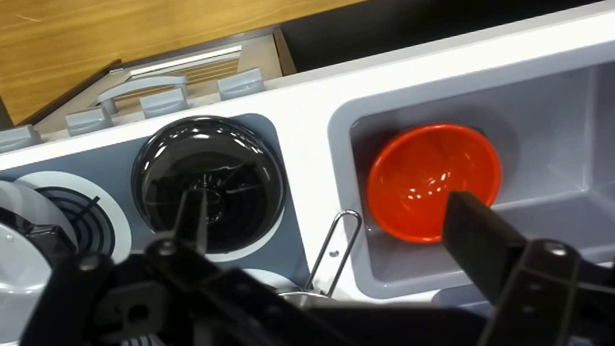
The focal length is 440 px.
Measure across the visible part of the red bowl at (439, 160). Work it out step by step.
Physical size: about 10.4 cm
Opposite edges: (374, 219), (487, 140)
Apparent size = sqrt((487 - 374)^2 + (219 - 140)^2) = 138 px
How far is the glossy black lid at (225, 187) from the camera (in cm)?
34.0
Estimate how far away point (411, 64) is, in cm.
29.3
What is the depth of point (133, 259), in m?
0.119
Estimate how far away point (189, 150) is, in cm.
32.3
